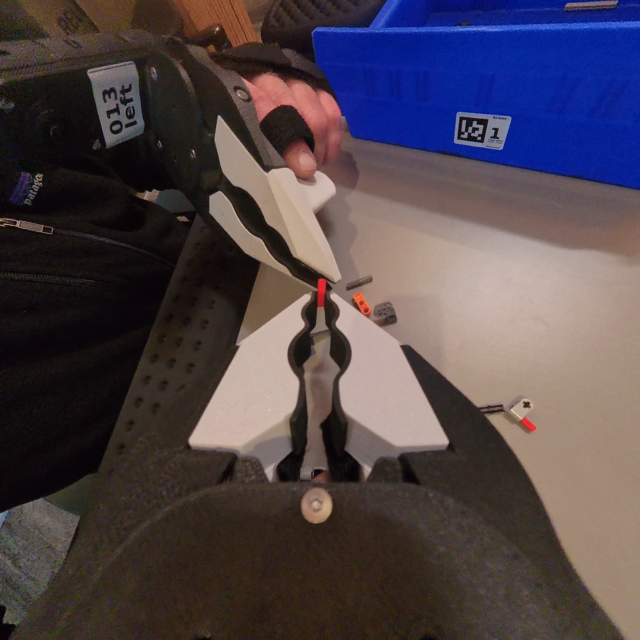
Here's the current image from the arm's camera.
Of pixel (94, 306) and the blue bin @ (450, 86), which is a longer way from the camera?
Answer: pixel (94, 306)
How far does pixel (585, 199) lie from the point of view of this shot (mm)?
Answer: 208mm
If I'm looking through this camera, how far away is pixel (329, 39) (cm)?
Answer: 21.0cm
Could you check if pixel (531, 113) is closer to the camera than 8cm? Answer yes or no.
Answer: no
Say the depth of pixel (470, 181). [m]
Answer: 0.243m
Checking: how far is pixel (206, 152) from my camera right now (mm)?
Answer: 157mm
